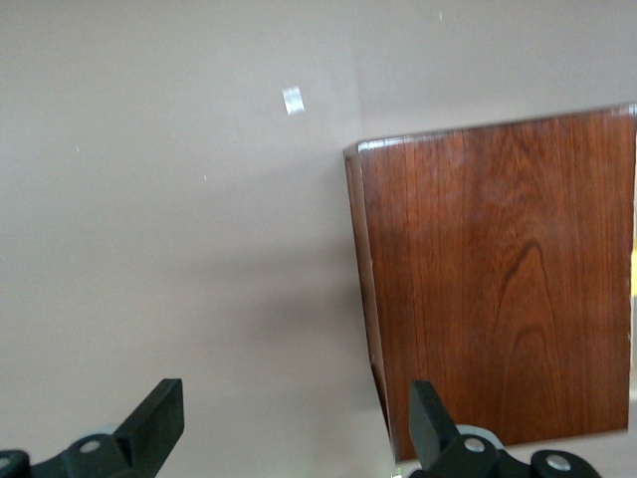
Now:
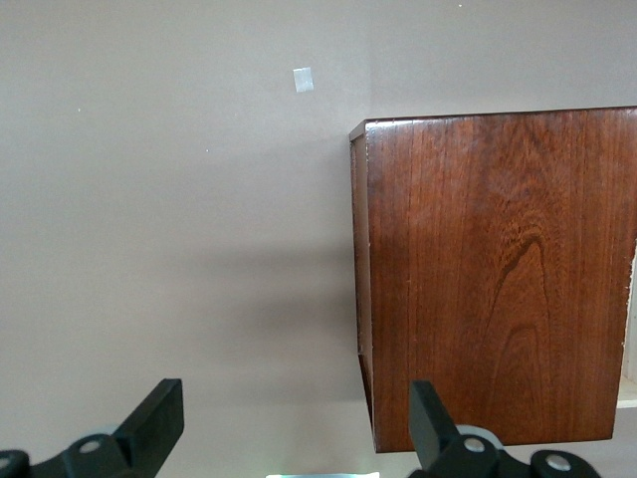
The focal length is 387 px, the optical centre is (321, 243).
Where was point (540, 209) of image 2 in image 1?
[536, 214]
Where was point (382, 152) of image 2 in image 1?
[376, 173]
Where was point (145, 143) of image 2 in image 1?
[145, 176]
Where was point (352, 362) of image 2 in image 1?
[365, 372]
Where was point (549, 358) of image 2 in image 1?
[558, 358]
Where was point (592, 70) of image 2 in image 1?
[576, 66]
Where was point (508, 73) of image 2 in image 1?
[493, 76]
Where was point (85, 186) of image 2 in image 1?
[89, 223]
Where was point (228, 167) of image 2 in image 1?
[227, 192]
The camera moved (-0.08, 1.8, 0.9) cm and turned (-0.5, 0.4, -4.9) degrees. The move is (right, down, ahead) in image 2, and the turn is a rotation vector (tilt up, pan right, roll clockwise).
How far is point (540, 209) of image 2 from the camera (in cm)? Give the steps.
Match in image 1: (536, 214)
Lens distortion: small
Corrected for the turn = (536, 214) rotated by (0.5, -0.4, 4.9) degrees = (534, 229)
Disparity in y = 229 - 209 = 20 px
Pixels from centre = 229 - 243 = -14 px
Depth = (focal length * move down - pixels from centre * move ahead) / disparity = (387 * 1.8 - (-14) * 0.9) / 20 = (696.6 - (-12.6)) / 20 = 709.2 / 20 = 35.5 cm
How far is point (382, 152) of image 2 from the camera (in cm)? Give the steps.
Match in image 1: (376, 173)
Lens distortion: small
Corrected for the turn = (376, 173) rotated by (0.5, -0.4, 4.9) degrees = (379, 174)
Disparity in y = 174 - 152 = 22 px
Pixels from centre = 174 - 243 = -69 px
Depth = (focal length * move down - pixels from centre * move ahead) / disparity = (387 * 1.8 - (-69) * 0.9) / 22 = (696.6 - (-62.1)) / 22 = 758.7 / 22 = 34.5 cm
